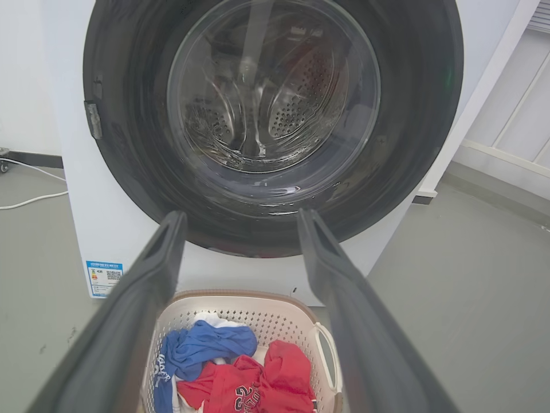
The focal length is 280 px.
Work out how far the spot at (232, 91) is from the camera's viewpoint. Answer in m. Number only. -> 0.420
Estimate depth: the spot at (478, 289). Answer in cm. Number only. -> 96.2
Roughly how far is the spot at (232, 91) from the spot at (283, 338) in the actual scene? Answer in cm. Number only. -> 49.2
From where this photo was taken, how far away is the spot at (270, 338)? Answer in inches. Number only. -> 23.6
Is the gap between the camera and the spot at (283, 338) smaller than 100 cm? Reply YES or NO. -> YES
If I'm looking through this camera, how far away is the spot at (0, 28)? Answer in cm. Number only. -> 71.2
